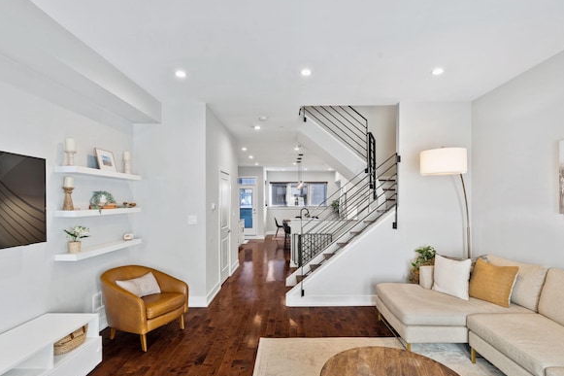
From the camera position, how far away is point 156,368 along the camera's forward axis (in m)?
2.62

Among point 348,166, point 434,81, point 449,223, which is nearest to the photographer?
point 434,81

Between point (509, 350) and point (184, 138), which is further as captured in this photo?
point (184, 138)

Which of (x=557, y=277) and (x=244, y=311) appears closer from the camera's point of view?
(x=557, y=277)

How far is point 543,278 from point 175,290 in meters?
3.84

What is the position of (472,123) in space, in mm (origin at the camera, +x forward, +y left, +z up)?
(3981, -2657, 892)

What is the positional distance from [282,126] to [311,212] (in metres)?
6.65

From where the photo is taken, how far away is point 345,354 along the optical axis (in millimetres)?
2080

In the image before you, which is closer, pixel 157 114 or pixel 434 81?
pixel 434 81

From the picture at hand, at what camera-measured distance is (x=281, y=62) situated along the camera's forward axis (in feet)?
9.62

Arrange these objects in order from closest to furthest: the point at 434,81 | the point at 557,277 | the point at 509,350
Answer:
the point at 509,350, the point at 557,277, the point at 434,81

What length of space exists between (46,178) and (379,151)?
16.9 feet

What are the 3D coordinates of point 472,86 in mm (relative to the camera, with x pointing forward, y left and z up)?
(3504, -2333, 1235)

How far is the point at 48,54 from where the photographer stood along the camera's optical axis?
2.31 m

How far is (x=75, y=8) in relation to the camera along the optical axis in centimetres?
215

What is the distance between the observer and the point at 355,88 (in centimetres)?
362

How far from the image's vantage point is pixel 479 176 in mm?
3823

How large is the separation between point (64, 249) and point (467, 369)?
155 inches

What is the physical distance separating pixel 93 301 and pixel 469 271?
4184mm

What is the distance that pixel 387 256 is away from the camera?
4039 mm

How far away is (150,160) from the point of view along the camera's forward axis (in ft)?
13.6

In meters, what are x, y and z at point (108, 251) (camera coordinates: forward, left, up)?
(3.18, 1.87, -0.68)

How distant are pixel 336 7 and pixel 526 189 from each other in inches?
111
